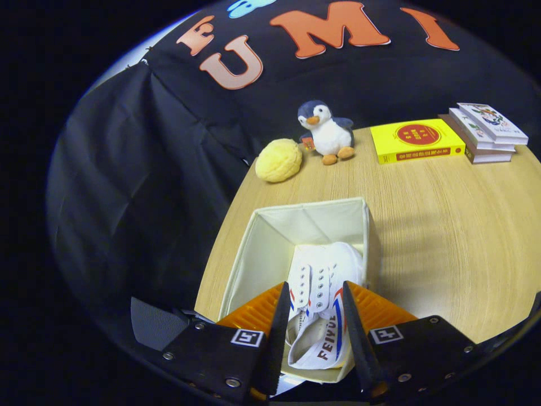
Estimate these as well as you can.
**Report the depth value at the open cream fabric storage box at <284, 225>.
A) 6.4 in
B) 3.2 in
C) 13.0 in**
C) 13.0 in

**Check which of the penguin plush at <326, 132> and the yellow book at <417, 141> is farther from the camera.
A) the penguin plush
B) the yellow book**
A) the penguin plush

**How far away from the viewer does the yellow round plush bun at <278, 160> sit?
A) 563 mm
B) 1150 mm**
A) 563 mm

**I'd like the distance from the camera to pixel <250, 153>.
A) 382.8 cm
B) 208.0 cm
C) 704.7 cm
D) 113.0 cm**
D) 113.0 cm

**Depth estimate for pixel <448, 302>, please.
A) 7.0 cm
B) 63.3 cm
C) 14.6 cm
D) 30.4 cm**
C) 14.6 cm

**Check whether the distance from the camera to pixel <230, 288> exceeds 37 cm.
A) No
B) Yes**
A) No

